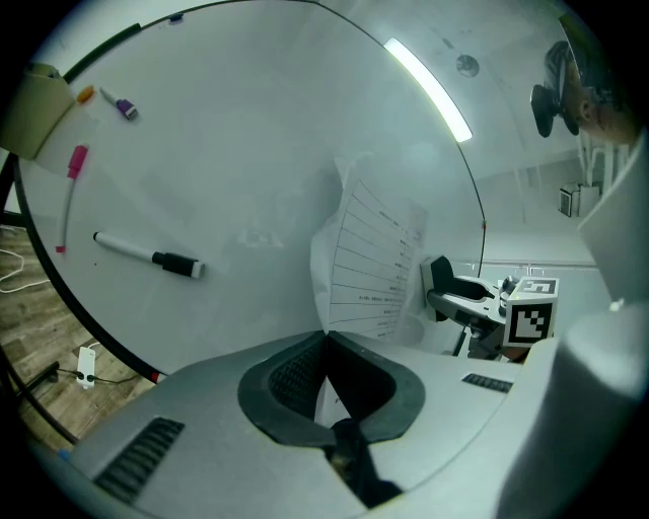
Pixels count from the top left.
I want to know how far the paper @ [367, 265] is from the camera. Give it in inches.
approx. 7.0 inches
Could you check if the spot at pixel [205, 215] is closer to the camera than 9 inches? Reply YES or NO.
YES
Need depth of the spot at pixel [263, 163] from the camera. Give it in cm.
approx. 12.8 centimetres
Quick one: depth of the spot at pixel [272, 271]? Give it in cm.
approx. 13.5 centimetres
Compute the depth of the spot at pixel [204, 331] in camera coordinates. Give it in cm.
approx. 10.9 centimetres
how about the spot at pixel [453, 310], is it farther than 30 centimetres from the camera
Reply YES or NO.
NO
